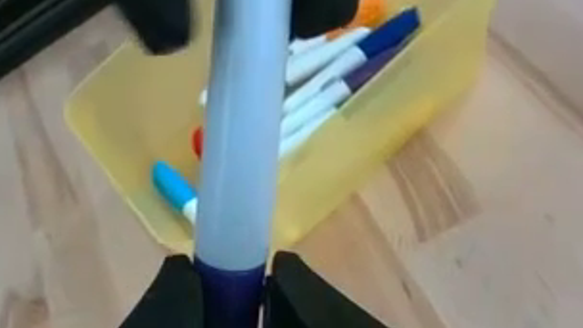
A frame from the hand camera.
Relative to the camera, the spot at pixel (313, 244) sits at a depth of 30 cm.
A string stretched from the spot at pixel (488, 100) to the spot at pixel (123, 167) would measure 19 cm.
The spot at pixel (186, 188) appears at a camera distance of 33 cm.
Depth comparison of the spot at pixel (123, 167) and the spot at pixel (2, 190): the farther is the spot at pixel (2, 190).
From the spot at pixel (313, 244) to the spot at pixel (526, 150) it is 10 cm.
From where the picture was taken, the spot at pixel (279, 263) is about 10 cm away.
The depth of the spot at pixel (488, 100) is 31 cm.
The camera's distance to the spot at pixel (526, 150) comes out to 30 cm.
